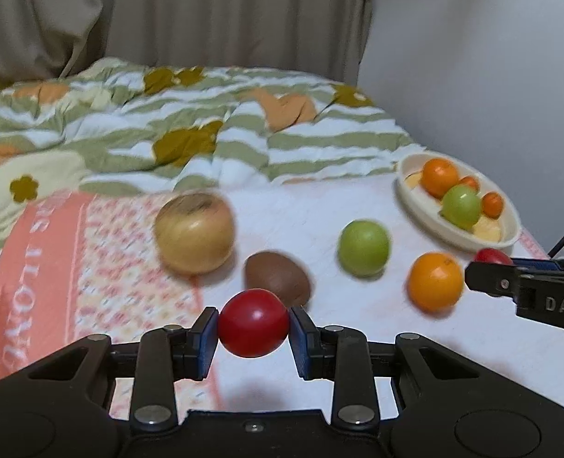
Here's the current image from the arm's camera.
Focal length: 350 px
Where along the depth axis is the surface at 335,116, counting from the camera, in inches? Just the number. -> 40.5
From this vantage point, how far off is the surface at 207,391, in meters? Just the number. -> 0.224
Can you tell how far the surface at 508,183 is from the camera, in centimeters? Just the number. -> 86.3
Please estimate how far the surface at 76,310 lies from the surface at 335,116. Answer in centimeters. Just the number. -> 95.0
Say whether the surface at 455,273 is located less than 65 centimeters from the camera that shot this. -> Yep
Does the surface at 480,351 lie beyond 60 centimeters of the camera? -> Nope
